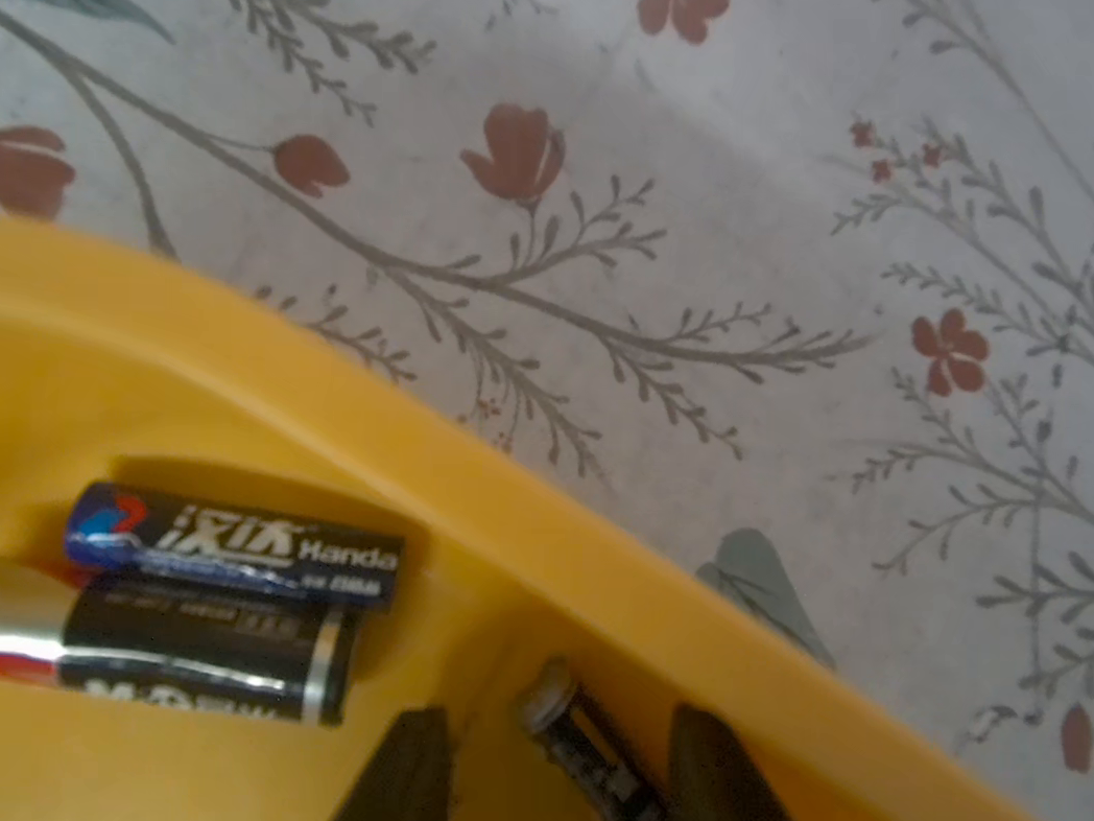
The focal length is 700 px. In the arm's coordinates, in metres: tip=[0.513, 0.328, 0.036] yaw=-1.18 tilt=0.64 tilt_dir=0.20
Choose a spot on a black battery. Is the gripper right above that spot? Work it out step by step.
Black battery: pixel (600, 779)
Spot straight below the gripper: (557, 745)
Error right in the image ≈ 0.007 m
Error up in the image ≈ -0.005 m
Image right, in the arm's axes = (cos(yaw), sin(yaw)) = (cos(-1.18), sin(-1.18)) = (0.381, -0.925)
Image up, in the arm's axes = (-sin(yaw), cos(yaw)) = (0.925, 0.381)
Move = error right · image right + error up · image up = 0.007 · (0.381, -0.925) + (-0.005) · (0.925, 0.381) = (-0.002, -0.008) m
Goal = tip + move = (0.513, 0.328) + (-0.002, -0.008) = (0.511, 0.320) m
Distance to move = √((-0.002)² + (-0.008)²) = 0.008 m
Lined up (within 0.02 m)? 0.008 < 0.02, so yes
